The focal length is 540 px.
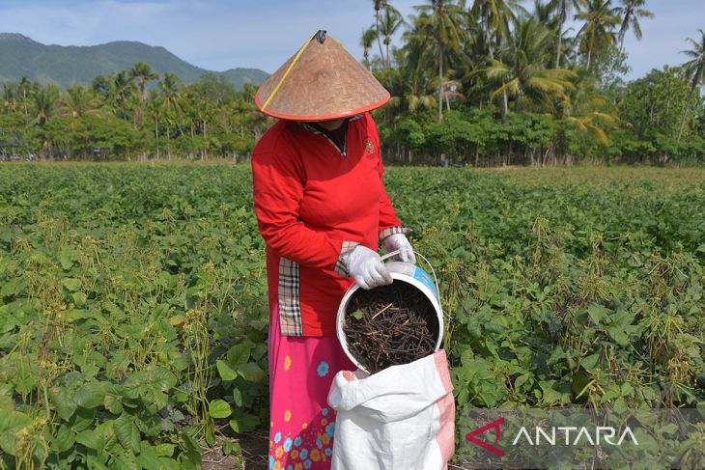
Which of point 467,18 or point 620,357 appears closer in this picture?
point 620,357

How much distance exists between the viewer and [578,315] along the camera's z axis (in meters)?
2.31

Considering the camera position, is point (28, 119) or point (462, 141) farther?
point (28, 119)

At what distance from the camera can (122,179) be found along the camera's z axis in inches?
474

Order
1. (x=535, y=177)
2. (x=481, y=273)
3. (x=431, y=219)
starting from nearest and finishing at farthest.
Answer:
(x=481, y=273)
(x=431, y=219)
(x=535, y=177)

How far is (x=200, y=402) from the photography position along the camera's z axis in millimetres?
2779

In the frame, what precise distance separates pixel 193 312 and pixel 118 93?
67.5 m

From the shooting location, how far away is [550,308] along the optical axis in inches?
110

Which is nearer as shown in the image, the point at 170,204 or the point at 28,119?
the point at 170,204

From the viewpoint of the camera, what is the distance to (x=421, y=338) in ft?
5.81

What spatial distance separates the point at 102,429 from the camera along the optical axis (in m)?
1.86

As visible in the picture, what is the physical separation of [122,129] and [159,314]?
5168cm

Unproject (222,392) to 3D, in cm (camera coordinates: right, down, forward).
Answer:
(-70, 84, 292)

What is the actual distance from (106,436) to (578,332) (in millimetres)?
1896

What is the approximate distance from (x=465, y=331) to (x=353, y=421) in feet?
3.63

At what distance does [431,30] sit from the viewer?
1341 inches

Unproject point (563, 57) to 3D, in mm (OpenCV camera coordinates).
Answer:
(15540, -13086, 40125)

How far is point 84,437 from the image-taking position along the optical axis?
1.79 m

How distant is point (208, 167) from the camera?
2331 centimetres

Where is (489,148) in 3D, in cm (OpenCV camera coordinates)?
(865, -550, 3450)

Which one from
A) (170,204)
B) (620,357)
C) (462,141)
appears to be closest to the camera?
(620,357)

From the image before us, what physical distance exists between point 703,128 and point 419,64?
27.1 m

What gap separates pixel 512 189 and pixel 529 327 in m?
7.52
